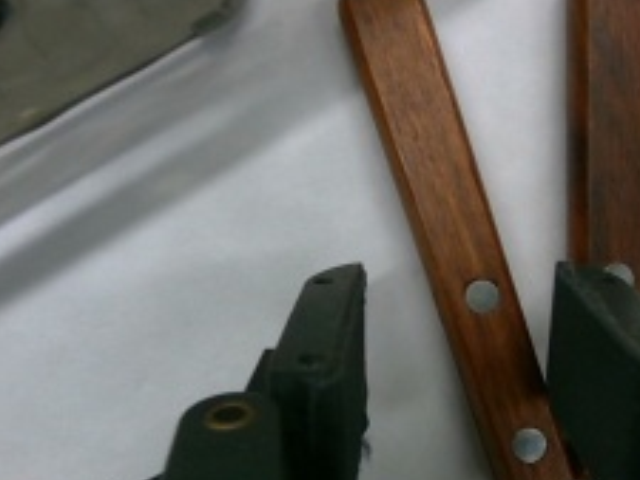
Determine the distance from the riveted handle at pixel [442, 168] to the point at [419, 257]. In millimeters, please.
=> 17 mm
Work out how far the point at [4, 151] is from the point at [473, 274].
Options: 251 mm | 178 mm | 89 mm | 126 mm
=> 89 mm
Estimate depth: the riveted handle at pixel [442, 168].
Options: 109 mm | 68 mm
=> 109 mm
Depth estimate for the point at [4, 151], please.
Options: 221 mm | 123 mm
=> 123 mm
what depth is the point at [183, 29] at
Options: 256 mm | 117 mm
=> 117 mm
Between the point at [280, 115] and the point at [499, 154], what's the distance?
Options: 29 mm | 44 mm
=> 44 mm
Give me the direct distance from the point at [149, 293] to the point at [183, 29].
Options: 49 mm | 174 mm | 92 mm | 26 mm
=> 49 mm
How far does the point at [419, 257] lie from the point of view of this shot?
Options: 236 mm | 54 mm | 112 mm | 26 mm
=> 112 mm
